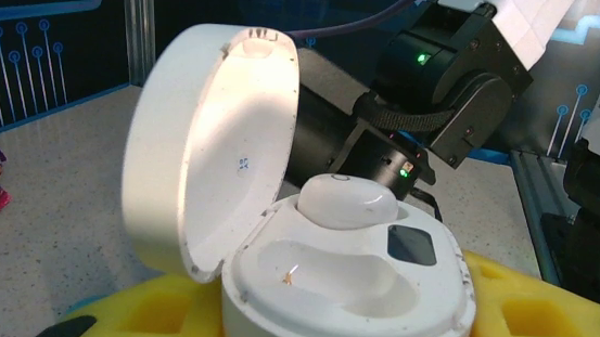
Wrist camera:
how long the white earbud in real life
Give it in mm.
19 millimeters

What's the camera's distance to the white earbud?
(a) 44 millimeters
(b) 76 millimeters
(b) 76 millimeters

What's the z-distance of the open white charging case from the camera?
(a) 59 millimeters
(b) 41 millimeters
(a) 59 millimeters

